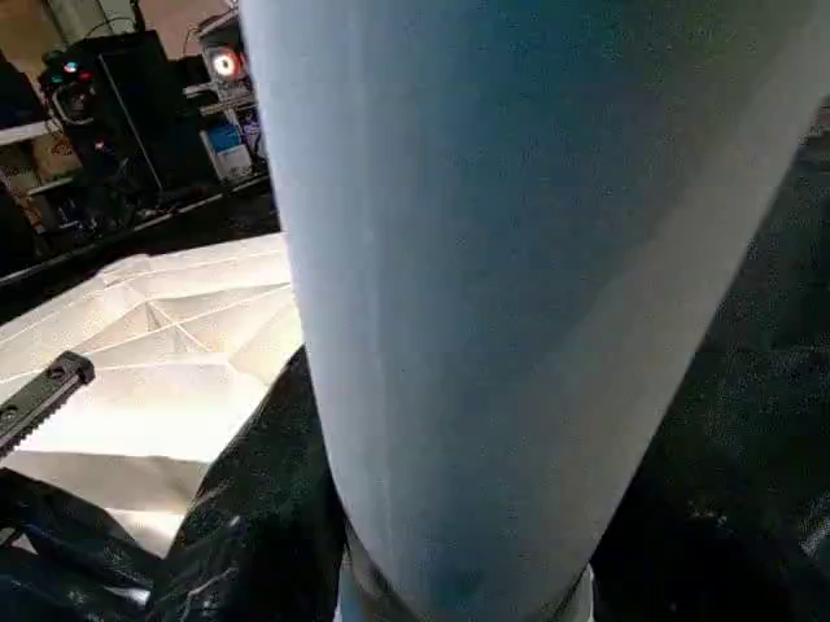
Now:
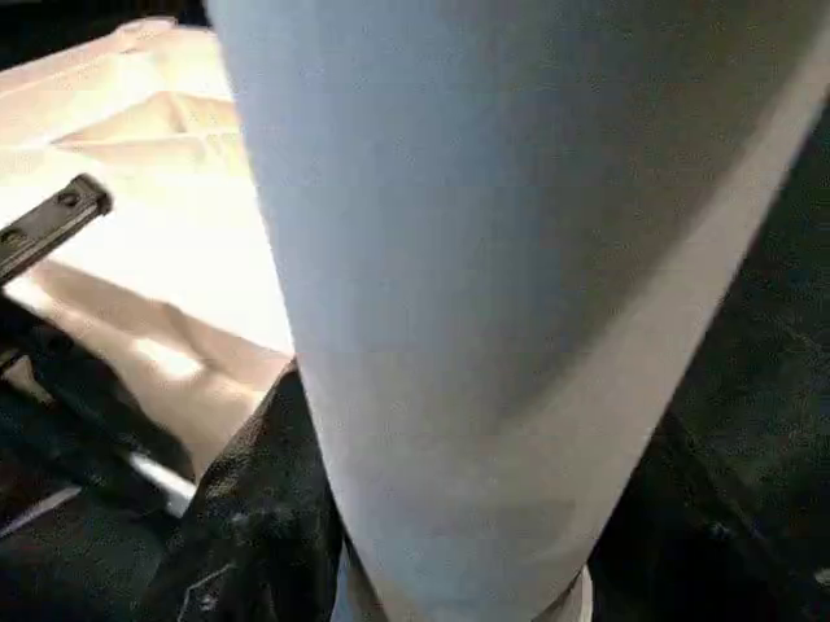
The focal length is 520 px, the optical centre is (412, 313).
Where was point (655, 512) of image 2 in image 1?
on the gripper
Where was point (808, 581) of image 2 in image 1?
on the gripper
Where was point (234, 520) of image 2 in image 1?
on the gripper
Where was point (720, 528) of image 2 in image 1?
on the gripper
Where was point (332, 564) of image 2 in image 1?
on the gripper
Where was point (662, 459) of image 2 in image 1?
on the gripper
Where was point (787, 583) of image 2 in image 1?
on the gripper
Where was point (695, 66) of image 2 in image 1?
on the gripper
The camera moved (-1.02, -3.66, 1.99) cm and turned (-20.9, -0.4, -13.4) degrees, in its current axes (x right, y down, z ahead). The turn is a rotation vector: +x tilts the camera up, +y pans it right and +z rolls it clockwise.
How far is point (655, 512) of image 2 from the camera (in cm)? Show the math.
Same point in image 1: it moves with the camera, so can't triangulate
Depth by eye ≈ 7.2 cm
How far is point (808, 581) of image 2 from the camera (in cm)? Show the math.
Same point in image 1: it moves with the camera, so can't triangulate
Depth by eye ≈ 5.8 cm
